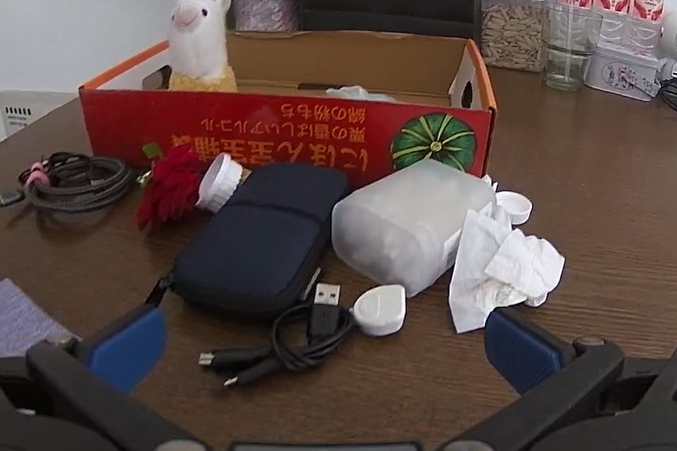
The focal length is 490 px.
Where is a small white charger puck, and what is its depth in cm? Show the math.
Pixel: (379, 311)
Edge pixels: (350, 310), (406, 310)
Span in pixels = 406 - 350 = 56 px
Physical span ≈ 2.8 cm
Depth = focal length · physical span / span in pixels = 490 · 2.8 / 56 = 24.5 cm
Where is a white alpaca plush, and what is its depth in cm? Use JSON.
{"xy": [201, 44], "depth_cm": 39.2}
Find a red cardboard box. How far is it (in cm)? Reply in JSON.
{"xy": [287, 130], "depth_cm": 34.9}
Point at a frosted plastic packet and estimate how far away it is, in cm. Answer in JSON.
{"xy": [409, 222], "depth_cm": 25.2}
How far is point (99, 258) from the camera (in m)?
0.292
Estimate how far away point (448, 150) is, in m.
0.334
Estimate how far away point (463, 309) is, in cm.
24.2
